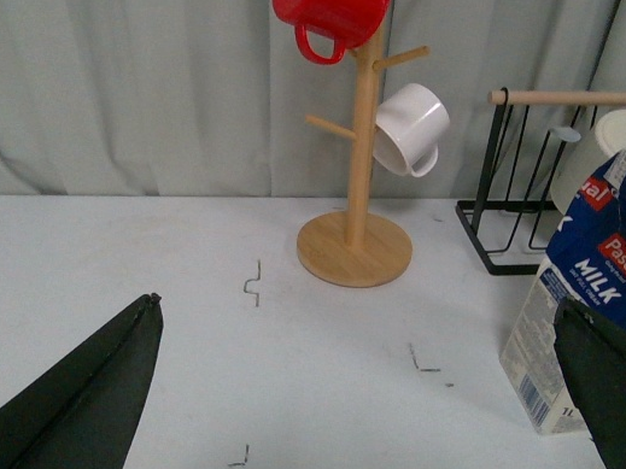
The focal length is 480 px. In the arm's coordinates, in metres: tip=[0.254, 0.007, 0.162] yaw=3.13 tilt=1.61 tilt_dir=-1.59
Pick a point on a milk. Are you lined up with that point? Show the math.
Milk: pixel (613, 287)
Going straight down, the gripper lands: below the picture
Offset right in the picture ~ 0.192 m
Offset up in the picture ~ 0.160 m
Picture right, in the arm's axes = (cos(yaw), sin(yaw)) = (cos(3.13), sin(3.13)) = (-1.000, 0.012)
Picture up, in the arm's axes = (-sin(yaw), cos(yaw)) = (-0.012, -1.000)
Move = offset right * picture right + offset up * picture up = 0.192 * (-1.000, 0.012) + 0.160 * (-0.012, -1.000) = (-0.194, -0.158) m
Target = tip + move = (0.254, 0.007) + (-0.194, -0.158) = (0.060, -0.151) m
Length of the move = sqrt((-0.194)**2 + (-0.158)**2) = 0.250 m
Lined up (within 0.02 m)? 0.250 >= 0.02, so no
